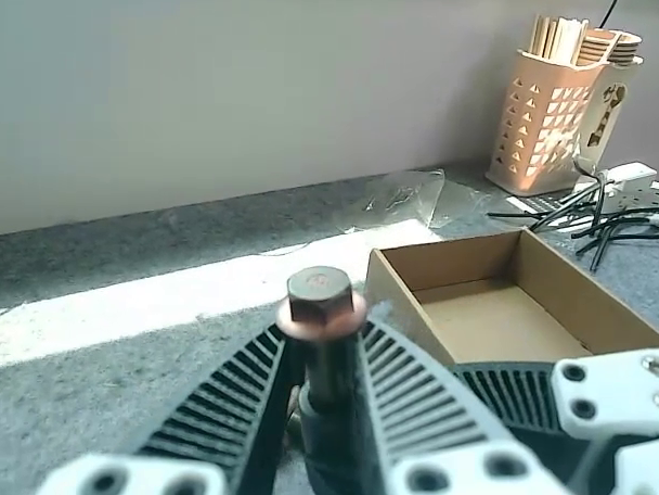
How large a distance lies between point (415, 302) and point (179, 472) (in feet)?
0.851

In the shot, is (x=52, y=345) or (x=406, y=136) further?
(x=406, y=136)

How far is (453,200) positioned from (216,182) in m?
0.261

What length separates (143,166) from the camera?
48.7 cm

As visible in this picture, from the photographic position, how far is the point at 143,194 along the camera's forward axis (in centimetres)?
50.1

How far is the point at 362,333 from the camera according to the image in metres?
0.120

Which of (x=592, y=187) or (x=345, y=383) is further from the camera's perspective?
(x=592, y=187)

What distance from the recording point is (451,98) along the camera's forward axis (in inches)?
24.31

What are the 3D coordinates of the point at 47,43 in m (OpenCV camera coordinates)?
(-0.230, -0.165, 0.399)

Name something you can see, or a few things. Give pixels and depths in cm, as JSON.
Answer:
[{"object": "bolt", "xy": [321, 296], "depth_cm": 11.7}]

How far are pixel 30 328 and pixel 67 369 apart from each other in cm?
5.5

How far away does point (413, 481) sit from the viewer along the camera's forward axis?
71mm

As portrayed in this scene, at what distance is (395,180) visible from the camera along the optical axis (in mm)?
574

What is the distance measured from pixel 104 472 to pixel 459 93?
62.3cm

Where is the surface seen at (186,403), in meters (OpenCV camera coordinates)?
(-0.028, 0.030, 0.096)

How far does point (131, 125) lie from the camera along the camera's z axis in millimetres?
462

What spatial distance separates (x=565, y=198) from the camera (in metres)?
0.596

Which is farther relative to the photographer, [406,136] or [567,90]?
[406,136]
